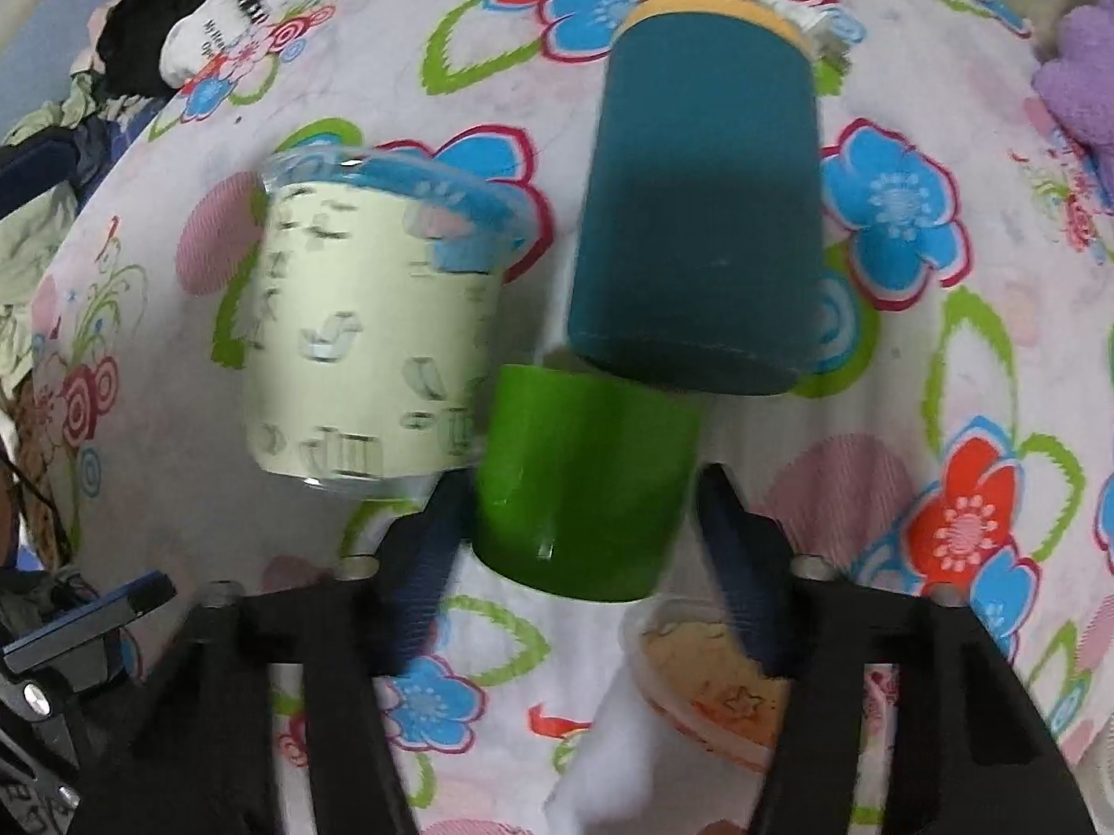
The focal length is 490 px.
<question>What's the range from the camera to the dark teal cup at (697, 207), in cm? Reply in plain English.</question>
<answer>Measured from the camera, the dark teal cup at (697, 207) is 9.9 cm away.</answer>
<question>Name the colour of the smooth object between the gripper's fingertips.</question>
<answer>Bright green</answer>
<question>What's the depth of the green cup at (579, 482) in this frame, in cm? Reply in plain English.</question>
<answer>The z-distance from the camera to the green cup at (579, 482) is 9.4 cm.</answer>
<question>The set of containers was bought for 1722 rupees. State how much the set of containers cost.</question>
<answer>The set of containers cost 1722 rupees.</answer>
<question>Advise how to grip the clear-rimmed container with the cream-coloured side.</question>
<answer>Gently, without squeezing hard</answer>
<question>Jaw opening for the green cup at (579, 482), in cm? Reply in plain English.</question>
<answer>For the green cup at (579, 482), the width is 4.8 cm.</answer>
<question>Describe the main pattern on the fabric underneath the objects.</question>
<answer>Colourful flowers and leafy shapes</answer>
